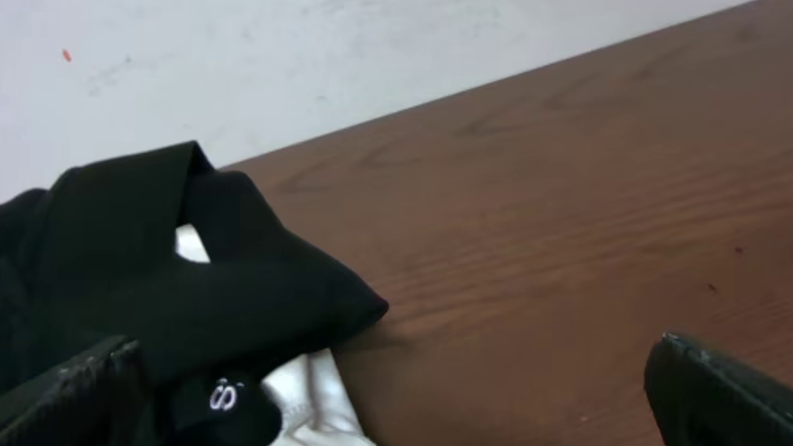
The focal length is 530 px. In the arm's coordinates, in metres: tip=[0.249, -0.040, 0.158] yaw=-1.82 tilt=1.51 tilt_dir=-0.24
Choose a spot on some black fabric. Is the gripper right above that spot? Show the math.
Black fabric: at (13, 285)
Spot straight below the gripper: below the image
Offset right in the image ≈ -0.165 m
Offset up in the image ≈ 0.095 m
Image right, in the arm's axes = (cos(yaw), sin(yaw)) = (cos(-1.82), sin(-1.82)) = (-0.247, -0.969)
Image up, in the arm's axes = (-sin(yaw), cos(yaw)) = (0.969, -0.247)
Move = offset right * image right + offset up * image up = -0.165 * (-0.247, -0.969) + 0.095 * (0.969, -0.247) = (0.133, 0.136) m
Goal = tip + move = (0.249, -0.040) + (0.133, 0.136) = (0.382, 0.096) m
Distance to move = sqrt(0.133^2 + 0.136^2) = 0.190 m
Lined up (within 0.02 m)? 0.190 >= 0.02, so no
